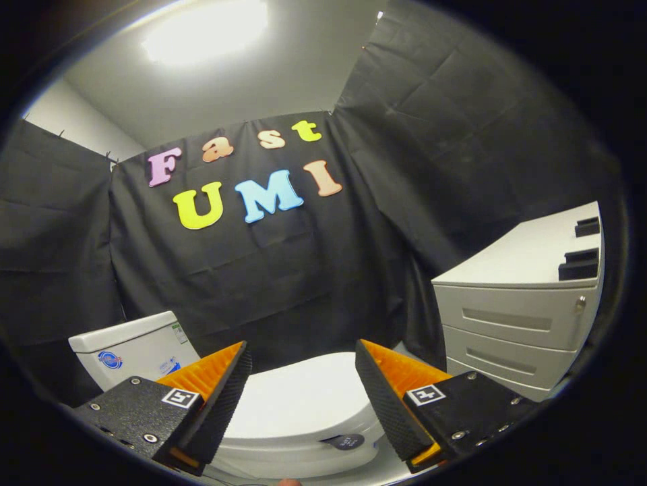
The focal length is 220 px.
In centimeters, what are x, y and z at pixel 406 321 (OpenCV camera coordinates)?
(48.4, 51.0, 113.8)

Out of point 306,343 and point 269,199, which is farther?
point 269,199

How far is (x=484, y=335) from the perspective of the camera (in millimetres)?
275

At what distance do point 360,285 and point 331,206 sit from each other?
1.843 ft

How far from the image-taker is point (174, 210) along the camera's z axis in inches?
44.77

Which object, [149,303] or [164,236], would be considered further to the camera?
[164,236]

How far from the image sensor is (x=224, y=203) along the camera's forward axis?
1.22m

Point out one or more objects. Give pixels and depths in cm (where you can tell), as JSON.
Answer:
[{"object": "small dark tag", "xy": [346, 442]}, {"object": "white tank", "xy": [134, 350], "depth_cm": 26.5}, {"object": "bright ceiling light", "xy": [205, 30]}, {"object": "white drawer cabinet", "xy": [518, 313]}]

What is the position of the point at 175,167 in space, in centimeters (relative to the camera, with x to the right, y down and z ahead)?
(-105.7, -65.2, 125.5)

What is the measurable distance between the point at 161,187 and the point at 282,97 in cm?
214.8

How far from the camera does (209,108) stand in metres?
2.10

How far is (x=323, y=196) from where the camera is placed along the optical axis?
1.34 m

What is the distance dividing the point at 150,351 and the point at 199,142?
66.54 inches

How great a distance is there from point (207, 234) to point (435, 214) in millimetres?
1206

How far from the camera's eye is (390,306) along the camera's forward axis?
1.20 metres

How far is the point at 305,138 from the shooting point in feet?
4.93

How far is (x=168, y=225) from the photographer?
3.587 ft

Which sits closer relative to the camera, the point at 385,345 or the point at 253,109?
the point at 385,345
